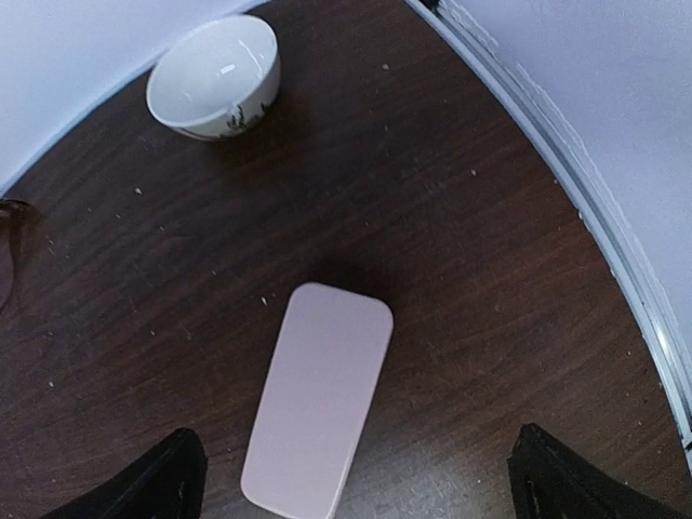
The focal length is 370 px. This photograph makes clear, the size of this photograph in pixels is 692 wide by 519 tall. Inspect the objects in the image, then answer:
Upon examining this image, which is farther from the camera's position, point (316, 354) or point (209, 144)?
point (209, 144)

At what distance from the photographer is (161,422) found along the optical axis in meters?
0.26

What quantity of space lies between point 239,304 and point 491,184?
21.4 cm

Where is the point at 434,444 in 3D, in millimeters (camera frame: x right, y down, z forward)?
(58, 132, 230)

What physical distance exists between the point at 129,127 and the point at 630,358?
0.52 metres

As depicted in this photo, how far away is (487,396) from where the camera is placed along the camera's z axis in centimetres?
23.3

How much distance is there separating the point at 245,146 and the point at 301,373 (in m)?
0.20

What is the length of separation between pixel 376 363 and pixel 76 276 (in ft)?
1.01

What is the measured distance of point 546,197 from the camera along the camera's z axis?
258 millimetres

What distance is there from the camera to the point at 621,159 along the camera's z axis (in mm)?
238

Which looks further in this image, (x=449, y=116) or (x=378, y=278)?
(x=449, y=116)

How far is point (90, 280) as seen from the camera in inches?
11.58

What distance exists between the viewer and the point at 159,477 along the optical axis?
70 millimetres

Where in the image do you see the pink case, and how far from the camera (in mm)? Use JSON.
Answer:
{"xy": [318, 395], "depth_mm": 217}

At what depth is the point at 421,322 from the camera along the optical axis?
0.25 meters

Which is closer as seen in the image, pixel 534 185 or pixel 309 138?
pixel 534 185

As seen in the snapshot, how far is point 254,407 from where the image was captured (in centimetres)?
25.1

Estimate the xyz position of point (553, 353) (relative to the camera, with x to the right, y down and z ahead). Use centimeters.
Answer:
(14.6, 7.0, 23.3)
